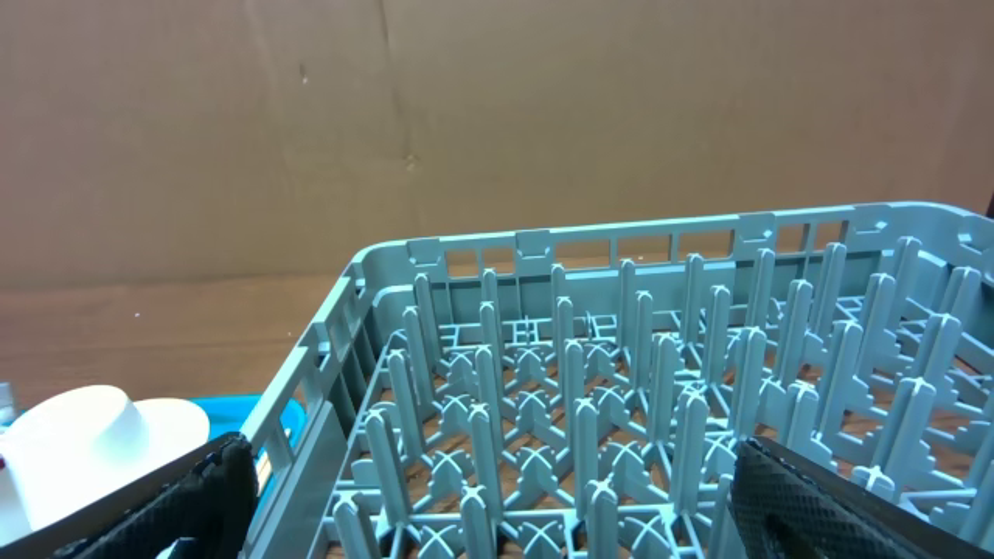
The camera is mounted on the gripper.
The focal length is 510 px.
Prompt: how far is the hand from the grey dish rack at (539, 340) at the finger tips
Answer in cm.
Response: 36.2 centimeters.

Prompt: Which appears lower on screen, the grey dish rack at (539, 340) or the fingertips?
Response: The fingertips.

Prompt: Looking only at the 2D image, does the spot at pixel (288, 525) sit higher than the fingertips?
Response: No.

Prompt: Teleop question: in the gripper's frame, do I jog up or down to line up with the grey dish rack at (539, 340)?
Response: Down.

